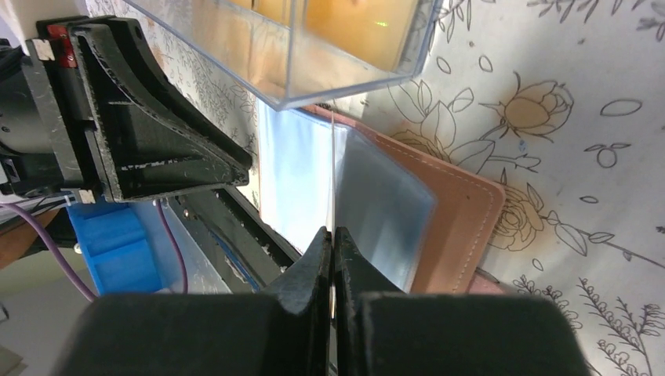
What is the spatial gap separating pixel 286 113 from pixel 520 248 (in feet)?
0.43

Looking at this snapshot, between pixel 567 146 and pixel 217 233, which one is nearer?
pixel 567 146

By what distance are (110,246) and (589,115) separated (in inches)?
31.33

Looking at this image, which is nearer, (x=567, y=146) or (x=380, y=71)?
(x=567, y=146)

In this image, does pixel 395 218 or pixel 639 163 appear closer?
pixel 639 163

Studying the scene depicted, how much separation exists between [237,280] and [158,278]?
0.51m

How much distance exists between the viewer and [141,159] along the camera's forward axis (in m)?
0.21

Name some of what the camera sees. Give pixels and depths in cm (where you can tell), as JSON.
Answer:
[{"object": "clear box", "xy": [353, 71]}, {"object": "bench", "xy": [565, 117], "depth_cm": 9.9}, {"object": "open holder", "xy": [462, 212], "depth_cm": 13.2}]

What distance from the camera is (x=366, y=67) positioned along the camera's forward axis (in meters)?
0.14

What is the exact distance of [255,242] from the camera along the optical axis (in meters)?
0.30

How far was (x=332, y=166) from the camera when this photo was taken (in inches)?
6.80

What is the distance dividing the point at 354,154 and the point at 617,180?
97 mm

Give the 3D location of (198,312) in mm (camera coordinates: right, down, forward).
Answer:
(-13, 12, 33)

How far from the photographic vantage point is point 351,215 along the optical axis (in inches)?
6.77

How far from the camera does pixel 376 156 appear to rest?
151mm

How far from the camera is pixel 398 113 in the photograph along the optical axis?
5.66 inches

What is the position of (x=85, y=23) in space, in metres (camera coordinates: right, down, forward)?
(-0.133, -0.089, 0.178)

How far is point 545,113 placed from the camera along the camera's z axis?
0.10 m
